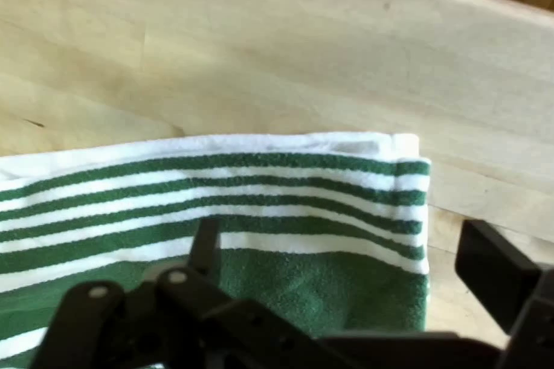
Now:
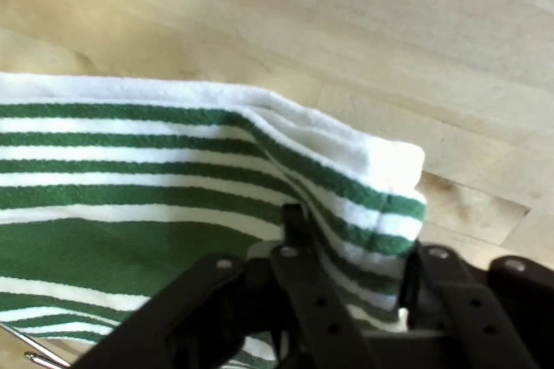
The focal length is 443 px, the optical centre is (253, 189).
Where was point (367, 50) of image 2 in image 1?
[420, 120]
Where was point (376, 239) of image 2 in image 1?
moved
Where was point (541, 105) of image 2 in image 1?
out of view
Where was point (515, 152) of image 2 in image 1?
[550, 200]
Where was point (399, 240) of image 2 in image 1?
moved
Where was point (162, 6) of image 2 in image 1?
[249, 89]
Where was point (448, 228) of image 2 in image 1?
hidden
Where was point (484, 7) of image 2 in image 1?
[518, 86]
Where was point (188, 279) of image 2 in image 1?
on the gripper
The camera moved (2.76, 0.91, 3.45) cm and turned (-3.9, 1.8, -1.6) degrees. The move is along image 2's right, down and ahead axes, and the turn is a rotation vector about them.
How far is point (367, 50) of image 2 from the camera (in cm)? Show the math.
Match in image 1: (420, 120)
Lens distortion: small
Without the rotation = (420, 120) rotated by (3.9, -1.8, 1.6) degrees = (409, 94)
Shift in y = 94 - 50 = 44 px
Pixels from centre = 94 - 189 = -95 px
Depth = (focal length * move down - pixels from centre * move ahead) / shift = (443 * 0.91 - (-95) * 3.45) / 44 = (403.13 - (-327.75)) / 44 = 730.88 / 44 = 16.6 cm
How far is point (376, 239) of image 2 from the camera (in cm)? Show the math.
Match in image 1: it moved, so can't triangulate
Estimated depth ~ 13.7 cm
